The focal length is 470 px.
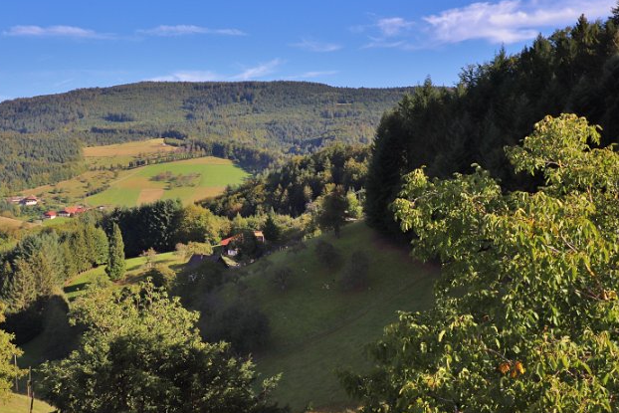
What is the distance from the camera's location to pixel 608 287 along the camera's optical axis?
740 centimetres

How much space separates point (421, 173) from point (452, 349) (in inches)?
144

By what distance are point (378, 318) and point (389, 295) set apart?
3.39 meters

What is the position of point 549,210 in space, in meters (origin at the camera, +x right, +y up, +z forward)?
(3.64, -0.04, 7.42)

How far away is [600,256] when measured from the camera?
7.35 m

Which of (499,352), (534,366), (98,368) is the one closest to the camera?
(534,366)

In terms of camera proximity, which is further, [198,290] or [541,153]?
[198,290]

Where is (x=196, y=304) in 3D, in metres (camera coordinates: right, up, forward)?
(-12.75, -10.88, 52.09)

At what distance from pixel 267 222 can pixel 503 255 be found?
66317 millimetres

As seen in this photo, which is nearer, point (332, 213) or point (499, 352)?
point (499, 352)

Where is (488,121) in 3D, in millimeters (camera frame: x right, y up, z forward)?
(15748, 7584, 42336)

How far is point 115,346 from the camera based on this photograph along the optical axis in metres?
14.9

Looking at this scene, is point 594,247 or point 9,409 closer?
point 594,247

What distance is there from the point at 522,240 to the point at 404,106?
51.8 metres

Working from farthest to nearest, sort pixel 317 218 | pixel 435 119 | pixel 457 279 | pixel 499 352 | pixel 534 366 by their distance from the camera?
pixel 317 218, pixel 435 119, pixel 457 279, pixel 499 352, pixel 534 366

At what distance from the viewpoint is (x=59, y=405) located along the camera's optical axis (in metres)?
14.7

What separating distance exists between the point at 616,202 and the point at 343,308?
38.3m

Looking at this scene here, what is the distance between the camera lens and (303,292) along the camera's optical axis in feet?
166

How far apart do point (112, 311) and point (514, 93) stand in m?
37.4

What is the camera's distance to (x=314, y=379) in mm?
36358

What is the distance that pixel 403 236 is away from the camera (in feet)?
159

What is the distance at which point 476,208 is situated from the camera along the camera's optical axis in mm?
8474

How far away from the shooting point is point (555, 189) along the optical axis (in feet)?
31.8
